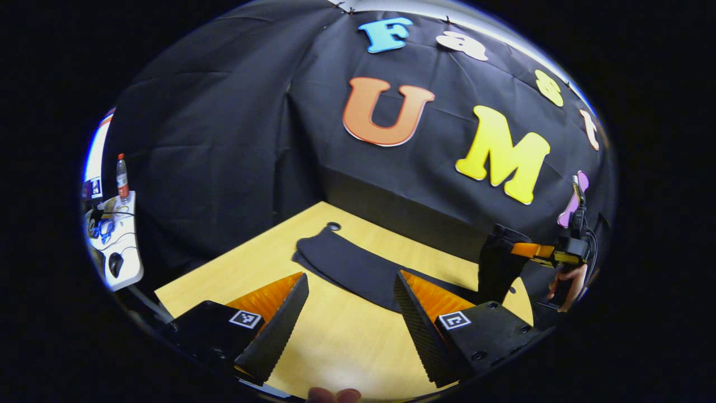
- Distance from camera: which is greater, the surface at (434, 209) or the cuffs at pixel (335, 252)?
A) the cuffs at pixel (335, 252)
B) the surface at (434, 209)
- B) the surface at (434, 209)
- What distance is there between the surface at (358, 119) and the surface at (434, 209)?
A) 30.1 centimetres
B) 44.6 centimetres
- B) 44.6 centimetres
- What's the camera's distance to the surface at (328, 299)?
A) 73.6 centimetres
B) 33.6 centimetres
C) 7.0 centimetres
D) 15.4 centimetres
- B) 33.6 centimetres
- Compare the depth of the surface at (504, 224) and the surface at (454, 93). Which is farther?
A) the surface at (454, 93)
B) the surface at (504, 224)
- B) the surface at (504, 224)
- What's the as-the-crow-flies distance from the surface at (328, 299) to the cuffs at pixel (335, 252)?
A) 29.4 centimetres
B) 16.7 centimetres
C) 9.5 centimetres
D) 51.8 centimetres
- B) 16.7 centimetres
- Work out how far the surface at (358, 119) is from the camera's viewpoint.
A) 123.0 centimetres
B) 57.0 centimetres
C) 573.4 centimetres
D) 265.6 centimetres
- B) 57.0 centimetres
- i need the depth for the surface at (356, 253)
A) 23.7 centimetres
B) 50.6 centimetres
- B) 50.6 centimetres
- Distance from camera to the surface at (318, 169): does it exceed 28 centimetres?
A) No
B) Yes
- B) Yes
